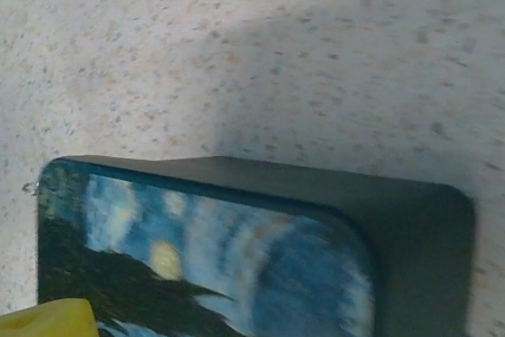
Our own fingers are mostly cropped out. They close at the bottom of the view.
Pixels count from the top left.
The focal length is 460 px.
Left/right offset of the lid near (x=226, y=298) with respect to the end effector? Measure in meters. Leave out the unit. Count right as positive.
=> -0.021
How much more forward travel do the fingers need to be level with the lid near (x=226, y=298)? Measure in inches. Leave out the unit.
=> 0.5
